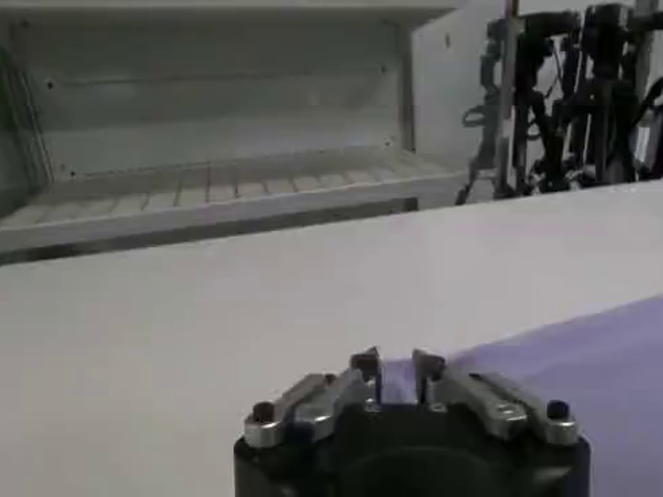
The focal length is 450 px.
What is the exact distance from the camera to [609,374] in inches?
9.28

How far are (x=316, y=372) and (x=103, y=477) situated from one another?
0.11m

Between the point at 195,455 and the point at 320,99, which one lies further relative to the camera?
the point at 320,99

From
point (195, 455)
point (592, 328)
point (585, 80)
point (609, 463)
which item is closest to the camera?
point (609, 463)

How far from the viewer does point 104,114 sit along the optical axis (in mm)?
1088

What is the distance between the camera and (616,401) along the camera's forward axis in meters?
0.22

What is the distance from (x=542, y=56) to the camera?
40.52 inches

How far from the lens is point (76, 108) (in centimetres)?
107.2

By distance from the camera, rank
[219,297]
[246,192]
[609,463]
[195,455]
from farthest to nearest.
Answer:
1. [246,192]
2. [219,297]
3. [195,455]
4. [609,463]

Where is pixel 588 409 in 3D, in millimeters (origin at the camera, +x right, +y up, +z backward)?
(131, -82, -214)

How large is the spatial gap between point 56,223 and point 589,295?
832mm

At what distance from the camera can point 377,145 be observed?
1.26 metres

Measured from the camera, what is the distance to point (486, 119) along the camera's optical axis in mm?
1261

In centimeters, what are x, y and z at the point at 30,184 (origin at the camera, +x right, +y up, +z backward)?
(-66.8, 14.3, -105.0)

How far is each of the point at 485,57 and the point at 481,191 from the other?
0.38 meters

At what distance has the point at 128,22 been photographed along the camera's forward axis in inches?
37.18

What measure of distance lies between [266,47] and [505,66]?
0.60 meters

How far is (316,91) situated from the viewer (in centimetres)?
117.7

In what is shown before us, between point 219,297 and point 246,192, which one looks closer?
point 219,297

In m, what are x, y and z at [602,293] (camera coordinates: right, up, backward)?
(0.206, -0.034, -0.319)

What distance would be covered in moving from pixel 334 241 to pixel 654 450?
321mm

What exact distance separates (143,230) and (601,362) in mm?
777

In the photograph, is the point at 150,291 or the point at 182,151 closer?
the point at 150,291
